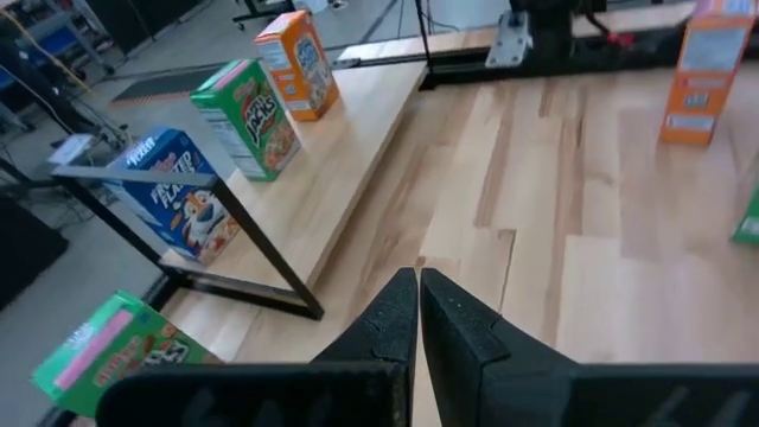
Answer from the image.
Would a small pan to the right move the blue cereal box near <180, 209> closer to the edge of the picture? yes
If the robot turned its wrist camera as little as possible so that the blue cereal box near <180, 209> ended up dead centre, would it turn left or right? left
